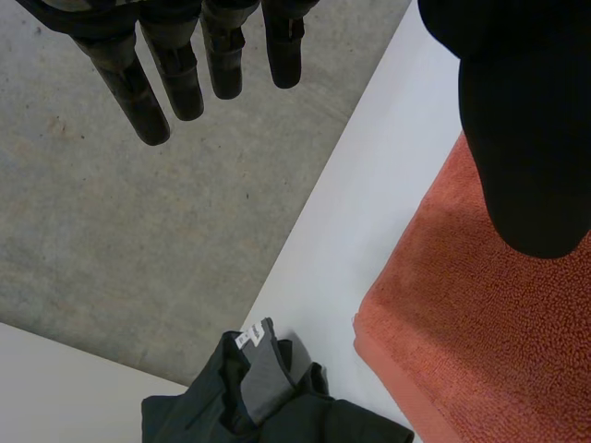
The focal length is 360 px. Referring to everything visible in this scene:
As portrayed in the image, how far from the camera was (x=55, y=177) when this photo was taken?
0.57 m

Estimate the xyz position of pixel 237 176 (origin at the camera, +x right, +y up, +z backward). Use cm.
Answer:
(-10.2, 8.4, -63.3)

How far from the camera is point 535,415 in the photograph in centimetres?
15.9

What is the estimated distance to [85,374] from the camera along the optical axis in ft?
1.85

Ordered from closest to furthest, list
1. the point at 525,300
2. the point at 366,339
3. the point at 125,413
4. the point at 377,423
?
the point at 525,300, the point at 377,423, the point at 366,339, the point at 125,413

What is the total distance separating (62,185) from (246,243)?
0.31 metres

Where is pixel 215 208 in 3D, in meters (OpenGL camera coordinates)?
(-0.140, 0.029, -0.632)

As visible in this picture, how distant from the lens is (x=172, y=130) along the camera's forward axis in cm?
59.6

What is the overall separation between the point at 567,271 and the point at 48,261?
2.208 feet

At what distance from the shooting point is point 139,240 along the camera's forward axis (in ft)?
2.00

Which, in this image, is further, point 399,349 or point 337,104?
point 337,104

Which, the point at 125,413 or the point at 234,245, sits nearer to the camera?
the point at 125,413

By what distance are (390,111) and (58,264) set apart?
56.7 cm

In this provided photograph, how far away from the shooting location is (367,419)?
0.783ft

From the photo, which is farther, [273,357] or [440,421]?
[273,357]

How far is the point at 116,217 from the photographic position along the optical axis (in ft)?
1.96

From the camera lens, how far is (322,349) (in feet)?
1.14

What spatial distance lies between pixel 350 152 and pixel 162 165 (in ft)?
1.02

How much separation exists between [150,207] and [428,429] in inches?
21.11

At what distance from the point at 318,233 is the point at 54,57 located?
0.48m

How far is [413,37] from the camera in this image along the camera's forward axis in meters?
0.54

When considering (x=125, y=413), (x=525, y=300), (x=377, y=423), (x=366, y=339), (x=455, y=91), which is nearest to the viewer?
(x=525, y=300)

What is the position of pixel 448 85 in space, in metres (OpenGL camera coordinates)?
(0.156, 0.143, -0.369)
